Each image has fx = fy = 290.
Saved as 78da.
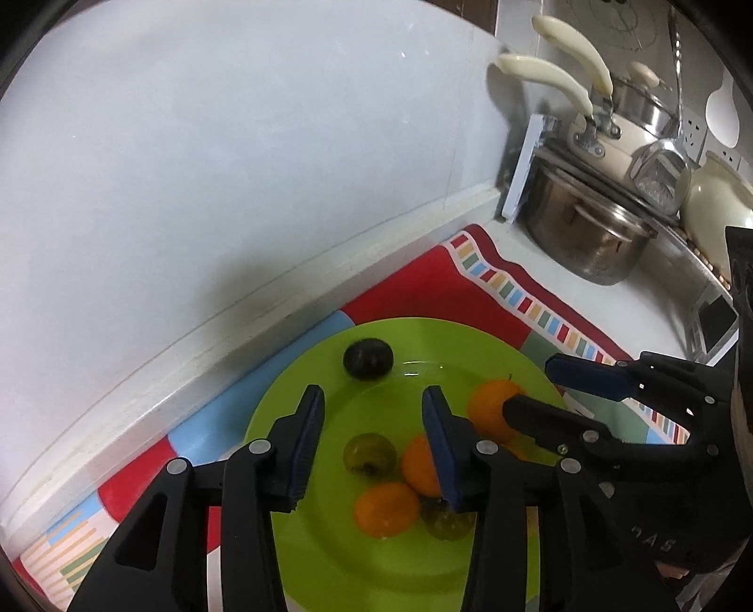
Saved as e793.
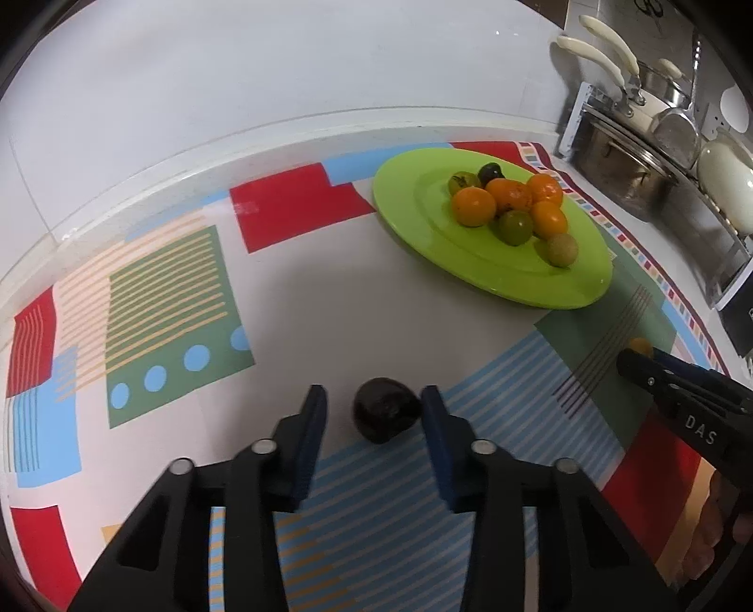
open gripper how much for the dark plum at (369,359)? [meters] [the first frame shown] 0.033
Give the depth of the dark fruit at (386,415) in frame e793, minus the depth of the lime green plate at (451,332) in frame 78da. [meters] -0.101
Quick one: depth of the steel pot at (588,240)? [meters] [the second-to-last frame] 0.264
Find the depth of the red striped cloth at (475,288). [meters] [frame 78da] 0.264
